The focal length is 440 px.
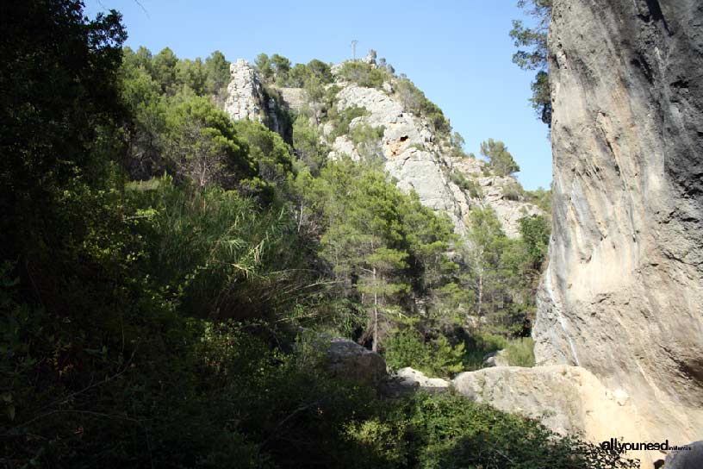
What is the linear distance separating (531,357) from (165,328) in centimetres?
972

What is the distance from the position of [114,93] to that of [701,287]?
6.74m

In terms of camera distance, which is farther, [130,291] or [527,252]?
[527,252]

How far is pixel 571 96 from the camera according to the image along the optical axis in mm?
7617

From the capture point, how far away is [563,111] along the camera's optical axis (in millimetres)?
7969

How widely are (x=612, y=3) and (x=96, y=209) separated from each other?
22.5ft

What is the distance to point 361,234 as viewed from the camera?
18.0 metres

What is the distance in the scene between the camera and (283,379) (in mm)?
4980

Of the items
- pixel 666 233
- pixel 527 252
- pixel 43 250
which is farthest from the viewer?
pixel 527 252

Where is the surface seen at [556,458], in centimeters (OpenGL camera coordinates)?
(223, -243, -484)

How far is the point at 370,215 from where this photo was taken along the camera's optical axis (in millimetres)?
18031

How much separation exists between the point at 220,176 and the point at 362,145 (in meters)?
23.8

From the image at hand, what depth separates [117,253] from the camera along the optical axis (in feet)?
14.0

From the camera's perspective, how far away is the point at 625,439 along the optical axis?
6328 mm

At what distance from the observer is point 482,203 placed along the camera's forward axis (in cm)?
3897

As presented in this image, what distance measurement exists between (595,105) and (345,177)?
1580cm

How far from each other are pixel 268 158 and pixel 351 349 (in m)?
14.7

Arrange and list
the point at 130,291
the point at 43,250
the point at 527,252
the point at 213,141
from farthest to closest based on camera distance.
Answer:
the point at 527,252
the point at 213,141
the point at 130,291
the point at 43,250

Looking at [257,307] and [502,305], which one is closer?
[257,307]

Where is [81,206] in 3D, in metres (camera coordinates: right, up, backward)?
(-2.46, 0.26, -4.05)

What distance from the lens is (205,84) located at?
34625mm

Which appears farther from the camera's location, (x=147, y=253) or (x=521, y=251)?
(x=521, y=251)

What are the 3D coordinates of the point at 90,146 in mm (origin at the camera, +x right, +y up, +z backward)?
(-2567, 858, -4363)
